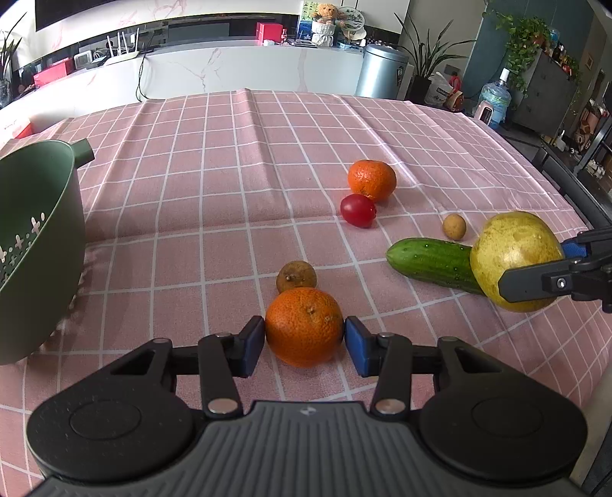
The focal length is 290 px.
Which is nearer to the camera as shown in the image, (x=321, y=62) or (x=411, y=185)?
(x=411, y=185)

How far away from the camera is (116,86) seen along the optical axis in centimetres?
107.8

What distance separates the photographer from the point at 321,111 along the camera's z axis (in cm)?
40.9

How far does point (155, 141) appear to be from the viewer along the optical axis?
1.001ft

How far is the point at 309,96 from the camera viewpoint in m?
0.447

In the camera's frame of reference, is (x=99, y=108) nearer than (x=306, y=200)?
No

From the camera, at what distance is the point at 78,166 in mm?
142

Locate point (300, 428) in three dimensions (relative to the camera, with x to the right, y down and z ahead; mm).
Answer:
(-2, 35, 51)

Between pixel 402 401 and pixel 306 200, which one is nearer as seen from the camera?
pixel 402 401

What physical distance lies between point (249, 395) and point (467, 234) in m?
0.258

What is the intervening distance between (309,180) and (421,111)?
0.381 metres

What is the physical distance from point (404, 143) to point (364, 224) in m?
0.217

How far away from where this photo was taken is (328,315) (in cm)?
14.4

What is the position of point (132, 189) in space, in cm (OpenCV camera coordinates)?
(-17.5, -6.6, 24.3)

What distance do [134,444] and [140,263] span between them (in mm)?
183

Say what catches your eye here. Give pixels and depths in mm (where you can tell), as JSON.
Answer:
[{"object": "green colander bowl", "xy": [38, 237]}, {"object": "orange", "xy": [304, 326], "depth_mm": 139}, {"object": "pear", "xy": [516, 256], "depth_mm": 129}, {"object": "red tomato", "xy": [358, 210], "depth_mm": 239}]

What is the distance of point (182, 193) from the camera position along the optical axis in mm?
246

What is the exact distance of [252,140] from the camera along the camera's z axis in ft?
1.044
